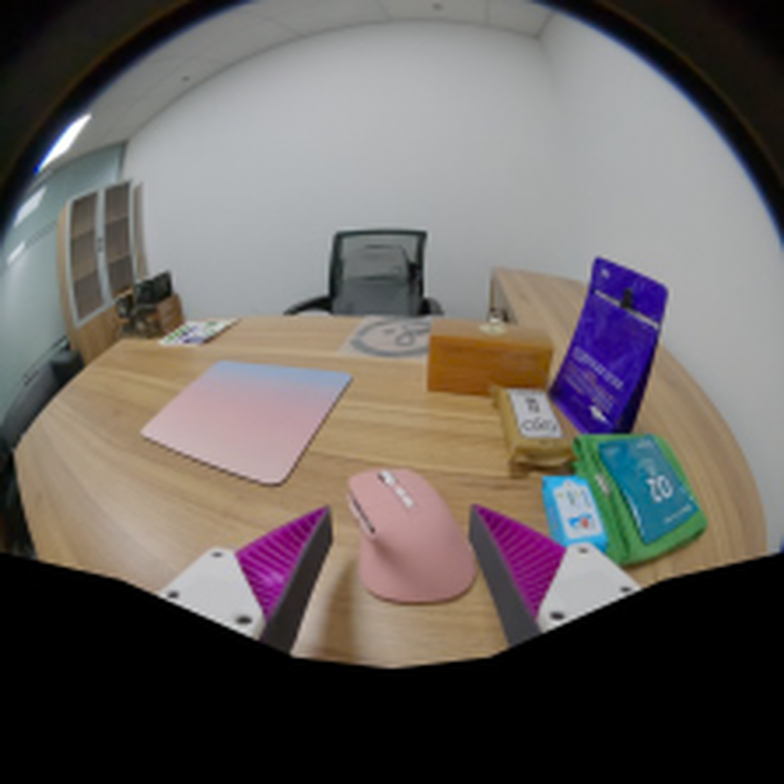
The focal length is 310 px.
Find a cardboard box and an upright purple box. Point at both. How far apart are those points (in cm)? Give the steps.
Cardboard box: at (491, 355), depth ≈ 34.5 cm
Upright purple box: at (617, 341), depth ≈ 25.7 cm
Difference across the image ≈ 12.4 cm
Depth difference = 34.5 - 25.7 = 8.8 cm
Straight-line distance = sqrt(difference across the image^2 + depth difference^2) = sqrt(12.4^2 + 8.8^2) = 15.2 cm
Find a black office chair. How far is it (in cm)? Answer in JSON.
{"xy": [376, 271], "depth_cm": 113.8}
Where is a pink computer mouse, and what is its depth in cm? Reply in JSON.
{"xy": [404, 533], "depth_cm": 17.9}
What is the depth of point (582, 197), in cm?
114.2
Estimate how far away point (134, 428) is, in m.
0.319
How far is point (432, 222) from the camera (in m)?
1.443
